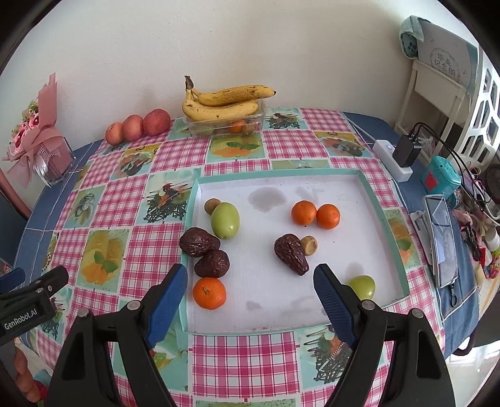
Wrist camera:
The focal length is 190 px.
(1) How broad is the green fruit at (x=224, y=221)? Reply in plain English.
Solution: The width of the green fruit at (x=224, y=221) is 1.5 inches.
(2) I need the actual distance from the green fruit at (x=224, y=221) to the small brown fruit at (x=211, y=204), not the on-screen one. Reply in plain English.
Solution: The green fruit at (x=224, y=221) and the small brown fruit at (x=211, y=204) are 1.8 inches apart.
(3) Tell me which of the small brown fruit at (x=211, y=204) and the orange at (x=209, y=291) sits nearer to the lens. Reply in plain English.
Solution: In this photo, of the small brown fruit at (x=211, y=204) and the orange at (x=209, y=291), the one closer to the camera is the orange.
